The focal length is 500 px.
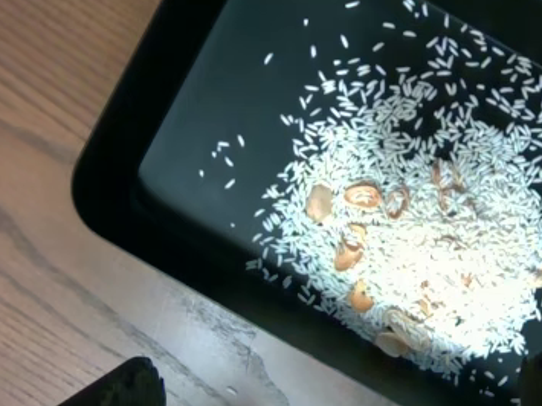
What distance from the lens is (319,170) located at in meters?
0.257

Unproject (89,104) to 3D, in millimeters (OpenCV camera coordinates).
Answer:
(-96, -53, 280)

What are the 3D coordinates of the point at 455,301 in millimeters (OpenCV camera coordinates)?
(95, 50, 243)

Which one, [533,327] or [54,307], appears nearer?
[533,327]

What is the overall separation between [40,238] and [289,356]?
150 millimetres

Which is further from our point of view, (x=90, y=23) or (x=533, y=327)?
(x=90, y=23)

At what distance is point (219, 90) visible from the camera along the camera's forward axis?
264mm

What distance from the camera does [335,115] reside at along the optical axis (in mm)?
254

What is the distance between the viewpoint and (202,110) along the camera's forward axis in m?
0.266

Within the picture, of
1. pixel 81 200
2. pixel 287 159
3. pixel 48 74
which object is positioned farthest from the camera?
pixel 48 74

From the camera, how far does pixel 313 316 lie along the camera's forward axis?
0.849 feet

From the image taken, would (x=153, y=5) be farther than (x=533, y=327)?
Yes

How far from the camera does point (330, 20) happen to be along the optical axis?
0.253 m

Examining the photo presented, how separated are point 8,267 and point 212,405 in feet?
0.445

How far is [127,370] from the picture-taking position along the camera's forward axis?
0.092m

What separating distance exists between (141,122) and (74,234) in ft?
0.251

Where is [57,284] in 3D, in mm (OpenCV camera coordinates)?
(-116, 45, 288)

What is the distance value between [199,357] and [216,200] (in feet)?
0.285

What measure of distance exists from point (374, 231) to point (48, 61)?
19.6cm

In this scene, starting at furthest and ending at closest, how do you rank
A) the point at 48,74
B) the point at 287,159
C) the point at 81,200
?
the point at 48,74 → the point at 287,159 → the point at 81,200

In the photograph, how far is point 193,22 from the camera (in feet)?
0.813

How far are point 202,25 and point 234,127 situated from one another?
5.3 centimetres

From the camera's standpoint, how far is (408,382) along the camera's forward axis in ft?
0.790
